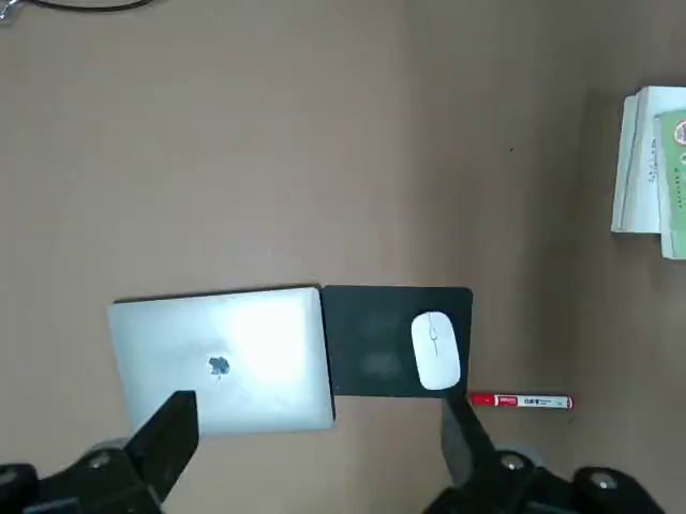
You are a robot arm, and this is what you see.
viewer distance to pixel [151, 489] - 10.7 centimeters
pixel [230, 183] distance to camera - 56.3 centimeters
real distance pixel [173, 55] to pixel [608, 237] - 62.6 centimeters
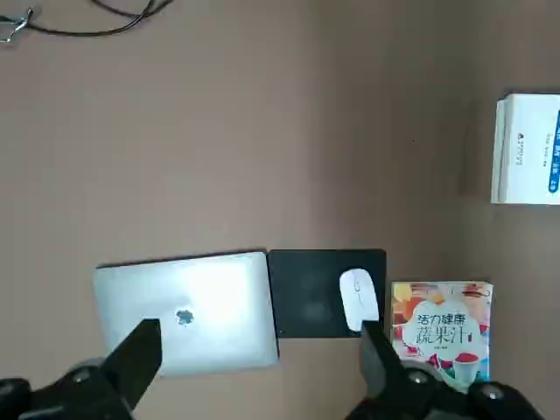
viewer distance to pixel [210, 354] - 61.0 centimeters
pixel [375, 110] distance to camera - 56.6 centimeters
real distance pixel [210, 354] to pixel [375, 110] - 51.6 centimeters
